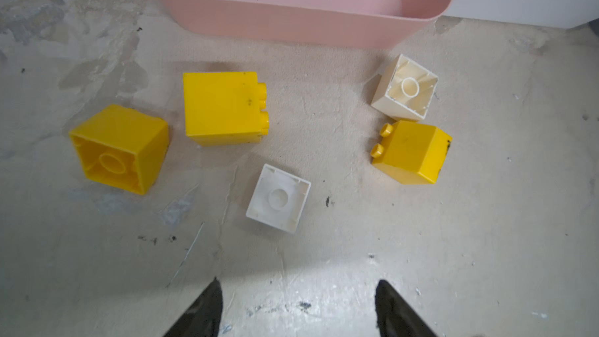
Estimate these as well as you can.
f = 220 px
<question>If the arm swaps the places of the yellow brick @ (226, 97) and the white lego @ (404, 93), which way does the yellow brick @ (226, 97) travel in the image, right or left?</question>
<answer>Right.</answer>
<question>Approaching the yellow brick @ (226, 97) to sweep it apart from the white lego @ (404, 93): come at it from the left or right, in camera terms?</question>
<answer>Right.</answer>
